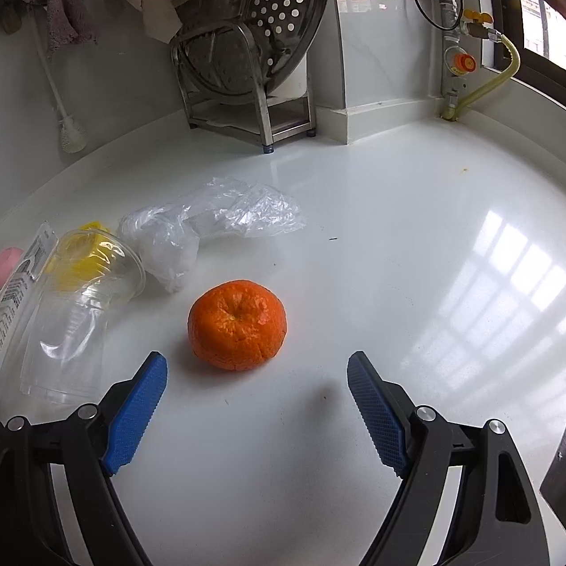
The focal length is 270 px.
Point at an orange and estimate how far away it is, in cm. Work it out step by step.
Location: (237, 323)
Edge pixels: (188, 325), (286, 325)
Apparent span = 286 − 188 = 98 px
Physical span ≈ 4.6 cm
Distance = focal length × physical span / apparent span = 270 × 4.6 / 98 = 12.7 cm
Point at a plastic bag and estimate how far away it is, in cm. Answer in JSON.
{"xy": [165, 235], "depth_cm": 15.0}
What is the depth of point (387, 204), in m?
0.201
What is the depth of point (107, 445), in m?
0.062
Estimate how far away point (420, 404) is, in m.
0.108
